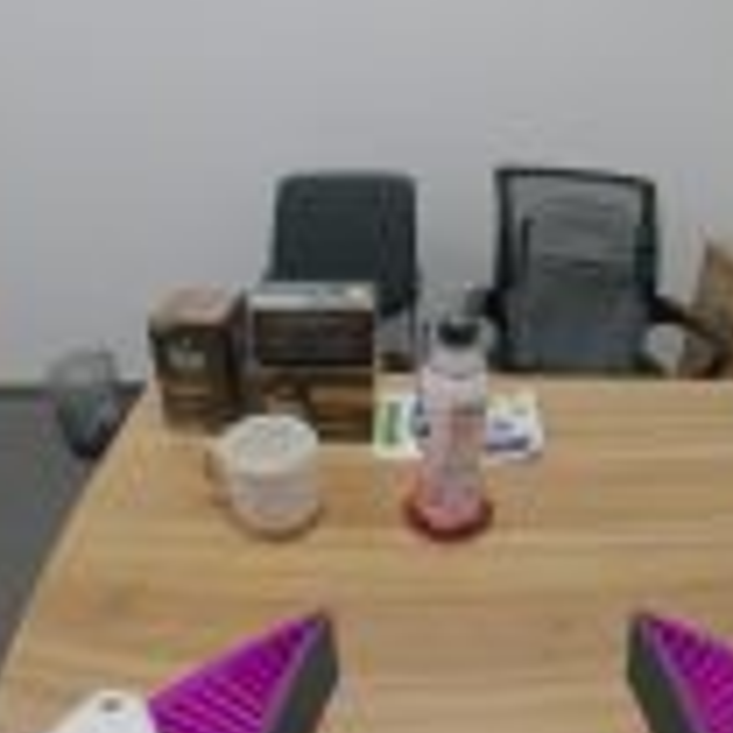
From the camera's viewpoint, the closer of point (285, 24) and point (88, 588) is point (88, 588).
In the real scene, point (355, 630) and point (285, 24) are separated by 5.5 feet, point to point.
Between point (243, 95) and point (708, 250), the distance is 4.6 feet.
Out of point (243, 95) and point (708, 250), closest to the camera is point (708, 250).
